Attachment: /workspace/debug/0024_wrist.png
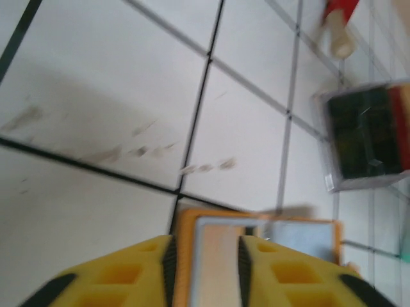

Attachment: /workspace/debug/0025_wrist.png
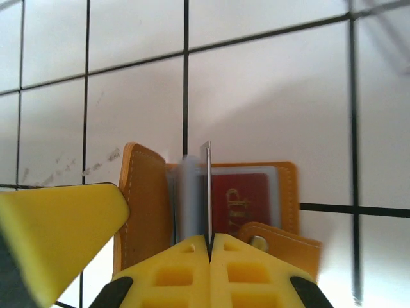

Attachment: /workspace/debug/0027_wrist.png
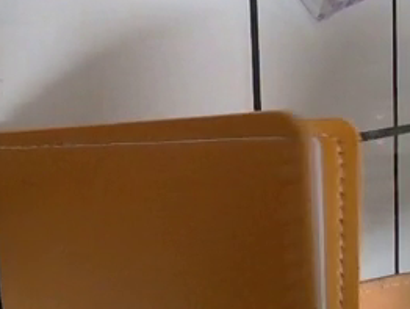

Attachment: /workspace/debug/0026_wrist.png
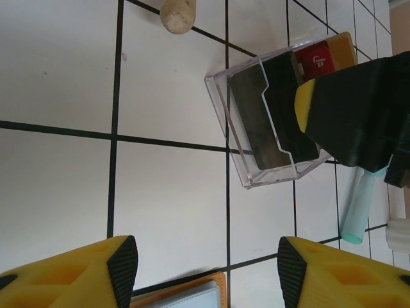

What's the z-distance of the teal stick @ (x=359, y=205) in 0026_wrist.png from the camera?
The teal stick @ (x=359, y=205) in 0026_wrist.png is at a depth of 0.339 m.
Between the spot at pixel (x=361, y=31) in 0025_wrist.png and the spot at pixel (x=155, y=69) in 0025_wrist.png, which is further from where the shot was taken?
When the spot at pixel (x=155, y=69) in 0025_wrist.png and the spot at pixel (x=361, y=31) in 0025_wrist.png are compared by camera distance, the farther is the spot at pixel (x=155, y=69) in 0025_wrist.png.
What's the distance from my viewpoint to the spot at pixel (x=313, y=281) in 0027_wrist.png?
Along the camera's viewing axis, the spot at pixel (x=313, y=281) in 0027_wrist.png is 0.088 m out.
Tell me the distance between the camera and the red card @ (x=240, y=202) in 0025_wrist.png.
The picture puts the red card @ (x=240, y=202) in 0025_wrist.png at a depth of 0.145 m.
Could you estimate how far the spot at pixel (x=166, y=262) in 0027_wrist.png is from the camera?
Looking through the camera, the spot at pixel (x=166, y=262) in 0027_wrist.png is about 0.101 m away.
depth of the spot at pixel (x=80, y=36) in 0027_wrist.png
The spot at pixel (x=80, y=36) in 0027_wrist.png sits 0.151 m from the camera.
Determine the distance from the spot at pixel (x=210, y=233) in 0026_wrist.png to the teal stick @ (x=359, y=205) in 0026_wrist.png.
The direct distance between the spot at pixel (x=210, y=233) in 0026_wrist.png and the teal stick @ (x=359, y=205) in 0026_wrist.png works out to 0.246 m.
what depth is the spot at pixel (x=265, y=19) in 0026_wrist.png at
Seen from the camera, the spot at pixel (x=265, y=19) in 0026_wrist.png lies at a depth of 0.274 m.
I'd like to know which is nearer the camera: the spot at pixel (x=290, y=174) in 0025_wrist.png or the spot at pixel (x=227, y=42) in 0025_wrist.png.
Between the spot at pixel (x=227, y=42) in 0025_wrist.png and the spot at pixel (x=290, y=174) in 0025_wrist.png, the nearer to the camera turns out to be the spot at pixel (x=290, y=174) in 0025_wrist.png.
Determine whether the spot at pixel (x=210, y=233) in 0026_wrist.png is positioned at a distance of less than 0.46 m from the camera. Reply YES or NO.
YES.
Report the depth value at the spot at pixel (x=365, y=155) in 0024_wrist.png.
Looking through the camera, the spot at pixel (x=365, y=155) in 0024_wrist.png is about 0.267 m away.
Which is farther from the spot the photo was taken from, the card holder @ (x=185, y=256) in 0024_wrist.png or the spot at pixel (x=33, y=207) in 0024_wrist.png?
Of the card holder @ (x=185, y=256) in 0024_wrist.png and the spot at pixel (x=33, y=207) in 0024_wrist.png, the one with the larger depth is the card holder @ (x=185, y=256) in 0024_wrist.png.
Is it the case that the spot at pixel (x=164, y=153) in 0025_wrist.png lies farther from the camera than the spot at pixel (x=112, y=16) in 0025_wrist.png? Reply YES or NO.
NO.
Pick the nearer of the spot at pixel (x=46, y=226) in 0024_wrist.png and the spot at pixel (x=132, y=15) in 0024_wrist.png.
Checking the spot at pixel (x=46, y=226) in 0024_wrist.png against the spot at pixel (x=132, y=15) in 0024_wrist.png, the one with less depth is the spot at pixel (x=46, y=226) in 0024_wrist.png.
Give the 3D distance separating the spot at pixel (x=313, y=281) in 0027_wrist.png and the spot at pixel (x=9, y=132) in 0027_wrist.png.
The spot at pixel (x=313, y=281) in 0027_wrist.png and the spot at pixel (x=9, y=132) in 0027_wrist.png are 0.072 m apart.
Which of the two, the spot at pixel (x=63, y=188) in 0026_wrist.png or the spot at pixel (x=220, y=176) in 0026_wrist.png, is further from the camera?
Between the spot at pixel (x=220, y=176) in 0026_wrist.png and the spot at pixel (x=63, y=188) in 0026_wrist.png, the one that lies farther from the camera is the spot at pixel (x=220, y=176) in 0026_wrist.png.
